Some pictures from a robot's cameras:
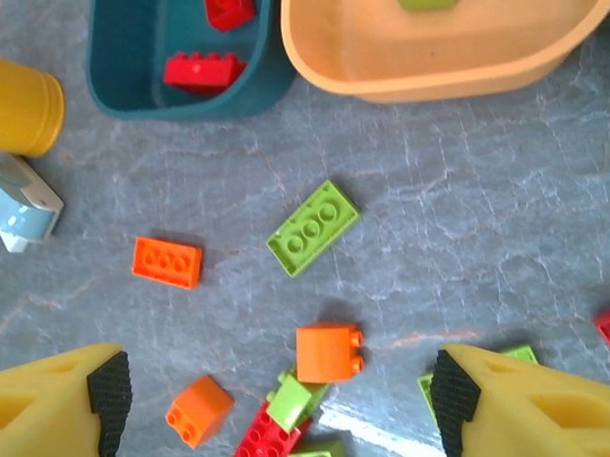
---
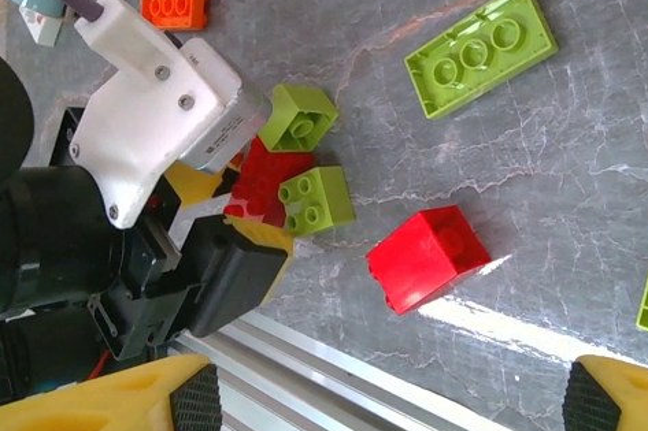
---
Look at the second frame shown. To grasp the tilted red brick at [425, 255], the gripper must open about 0.03 metres.
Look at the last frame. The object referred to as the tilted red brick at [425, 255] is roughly 0.05 metres long.
